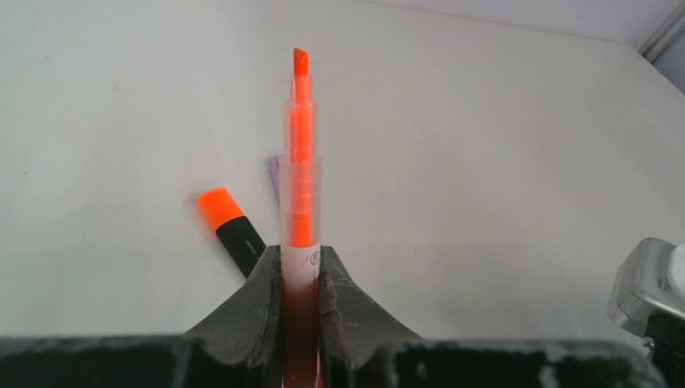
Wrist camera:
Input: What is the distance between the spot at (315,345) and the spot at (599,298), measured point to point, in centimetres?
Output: That's roughly 38.7 centimetres.
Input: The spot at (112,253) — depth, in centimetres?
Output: Close to 29.9 centimetres.
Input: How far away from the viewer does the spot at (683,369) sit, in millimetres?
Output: Depth: 212 millimetres.
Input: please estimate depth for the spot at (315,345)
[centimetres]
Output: Somewhere near 11.2 centimetres.
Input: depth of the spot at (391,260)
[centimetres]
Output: The spot at (391,260) sits about 37.1 centimetres away.
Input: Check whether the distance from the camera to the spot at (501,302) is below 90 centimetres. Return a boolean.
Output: True
